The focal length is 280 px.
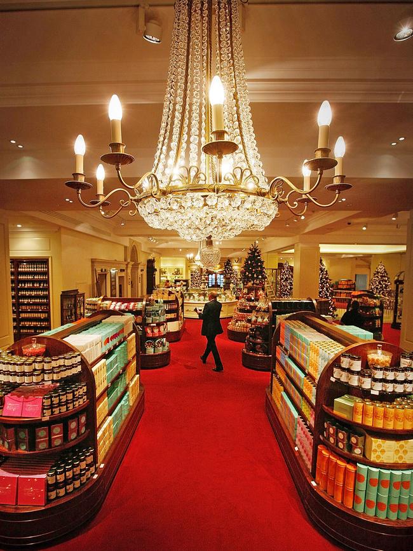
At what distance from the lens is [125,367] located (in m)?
3.89

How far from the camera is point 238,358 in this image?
24.2 feet

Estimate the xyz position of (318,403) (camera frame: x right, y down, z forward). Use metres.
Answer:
(0.99, 1.14, 2.50)

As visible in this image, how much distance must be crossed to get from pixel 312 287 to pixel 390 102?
9.58m

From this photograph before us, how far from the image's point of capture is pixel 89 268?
10.9 m

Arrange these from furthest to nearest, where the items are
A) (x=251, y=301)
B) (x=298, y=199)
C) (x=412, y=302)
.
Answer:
(x=251, y=301), (x=412, y=302), (x=298, y=199)

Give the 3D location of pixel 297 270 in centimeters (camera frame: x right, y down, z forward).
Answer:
(406, -23, 1266)

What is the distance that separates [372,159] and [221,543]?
5.33m

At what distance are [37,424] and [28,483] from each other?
434mm

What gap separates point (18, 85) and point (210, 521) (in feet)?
16.2

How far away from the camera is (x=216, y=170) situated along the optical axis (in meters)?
1.82

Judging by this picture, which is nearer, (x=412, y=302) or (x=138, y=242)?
(x=412, y=302)

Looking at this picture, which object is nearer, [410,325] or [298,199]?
[298,199]

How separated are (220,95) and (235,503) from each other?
3.33 m

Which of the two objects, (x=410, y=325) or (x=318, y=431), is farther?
(x=410, y=325)

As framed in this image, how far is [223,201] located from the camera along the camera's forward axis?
1890mm

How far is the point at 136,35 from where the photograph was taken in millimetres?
2785

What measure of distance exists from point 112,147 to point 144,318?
18.0 ft

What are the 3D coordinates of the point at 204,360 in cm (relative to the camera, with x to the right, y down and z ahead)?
(-5, 205, 686)

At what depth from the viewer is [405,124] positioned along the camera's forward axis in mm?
3779

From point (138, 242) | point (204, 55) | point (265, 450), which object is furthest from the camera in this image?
point (138, 242)

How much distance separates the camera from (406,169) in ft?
15.1

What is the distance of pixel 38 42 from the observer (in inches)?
114
